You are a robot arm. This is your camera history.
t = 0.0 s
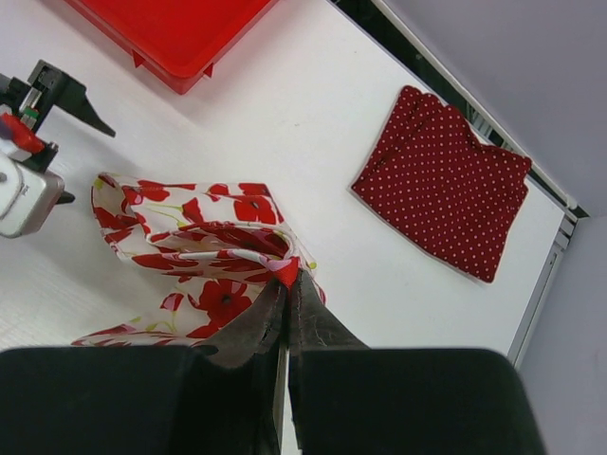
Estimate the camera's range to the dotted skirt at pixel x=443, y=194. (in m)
Around 0.542 m
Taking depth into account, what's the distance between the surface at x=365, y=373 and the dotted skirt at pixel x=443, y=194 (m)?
Around 0.549 m
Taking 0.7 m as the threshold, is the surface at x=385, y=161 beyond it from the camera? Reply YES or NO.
NO
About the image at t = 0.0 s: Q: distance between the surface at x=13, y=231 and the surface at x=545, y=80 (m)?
Around 0.643 m
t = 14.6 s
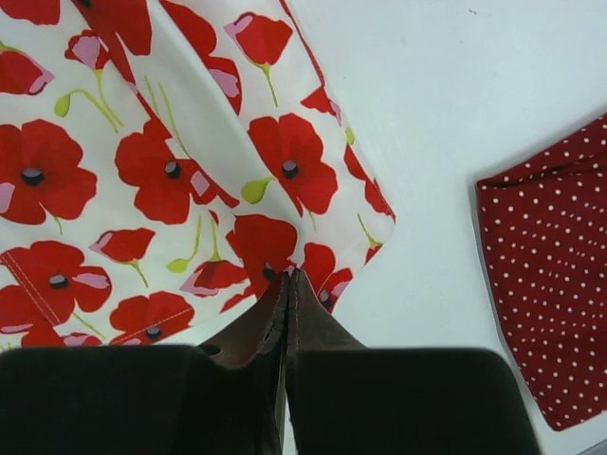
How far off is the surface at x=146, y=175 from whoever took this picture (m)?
Around 0.220 m
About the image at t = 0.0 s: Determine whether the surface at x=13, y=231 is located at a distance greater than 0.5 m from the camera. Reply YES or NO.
NO
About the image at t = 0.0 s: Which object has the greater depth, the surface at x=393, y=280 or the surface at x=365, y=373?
The surface at x=393, y=280
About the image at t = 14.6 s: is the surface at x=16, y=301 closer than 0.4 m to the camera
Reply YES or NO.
YES
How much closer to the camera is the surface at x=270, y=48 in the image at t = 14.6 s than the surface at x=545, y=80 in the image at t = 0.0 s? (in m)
0.322 m
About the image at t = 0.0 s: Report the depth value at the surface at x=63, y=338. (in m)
Around 0.379 m
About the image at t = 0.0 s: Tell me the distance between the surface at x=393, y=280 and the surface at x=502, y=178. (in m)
Around 0.234 m
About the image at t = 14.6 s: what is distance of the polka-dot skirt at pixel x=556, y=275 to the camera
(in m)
Around 0.299 m
